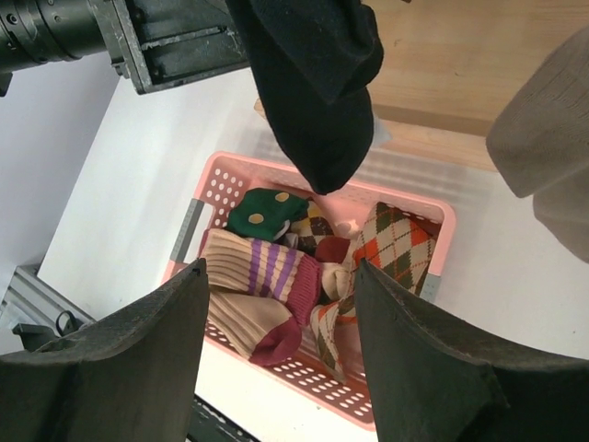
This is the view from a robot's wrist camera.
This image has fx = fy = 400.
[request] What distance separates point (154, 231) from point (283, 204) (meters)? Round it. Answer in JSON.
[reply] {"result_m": 0.26}
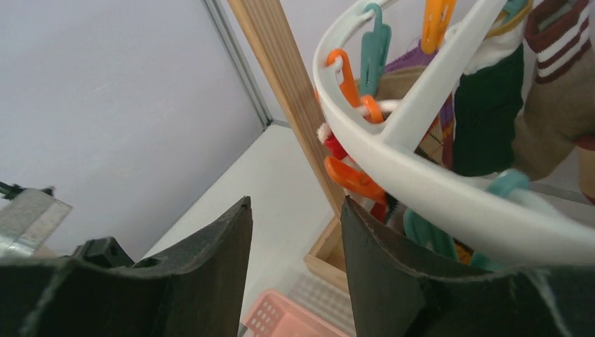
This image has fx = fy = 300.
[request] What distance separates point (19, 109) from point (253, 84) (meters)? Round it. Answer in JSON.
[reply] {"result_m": 0.53}
